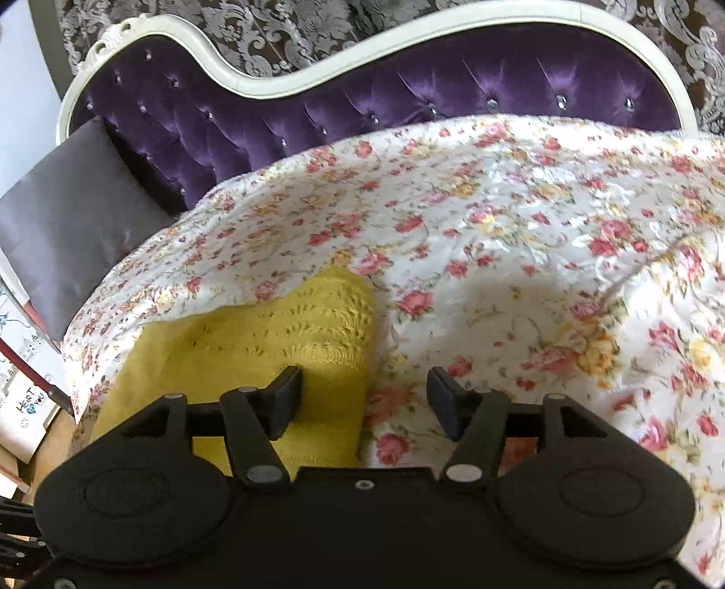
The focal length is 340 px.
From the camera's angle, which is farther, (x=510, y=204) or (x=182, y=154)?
(x=182, y=154)

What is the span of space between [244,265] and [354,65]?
36.8 centimetres

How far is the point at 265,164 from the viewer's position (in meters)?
0.60

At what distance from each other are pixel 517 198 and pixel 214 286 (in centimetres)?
29.0

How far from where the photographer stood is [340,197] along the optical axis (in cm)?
37.1

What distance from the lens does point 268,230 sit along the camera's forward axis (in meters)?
0.36

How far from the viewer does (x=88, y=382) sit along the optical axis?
32.0 cm

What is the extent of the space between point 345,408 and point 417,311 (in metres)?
0.08

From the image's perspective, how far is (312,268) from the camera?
0.28 m

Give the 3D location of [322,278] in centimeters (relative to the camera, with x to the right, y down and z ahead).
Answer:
(-2.5, -1.1, 19.5)

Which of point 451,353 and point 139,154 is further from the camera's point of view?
point 139,154

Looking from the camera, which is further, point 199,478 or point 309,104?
point 309,104

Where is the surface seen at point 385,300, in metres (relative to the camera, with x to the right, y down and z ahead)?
(0.013, 0.002, 0.218)

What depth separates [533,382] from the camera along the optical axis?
135mm

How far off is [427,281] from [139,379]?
22.0cm

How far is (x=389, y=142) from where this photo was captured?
0.42m

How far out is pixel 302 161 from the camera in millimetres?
479

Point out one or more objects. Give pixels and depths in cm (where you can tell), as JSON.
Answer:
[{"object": "white quilt", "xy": [521, 235], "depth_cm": 21.9}, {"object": "grey cushion", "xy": [64, 217]}, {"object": "purple tufted sofa", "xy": [408, 104], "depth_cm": 42.4}]
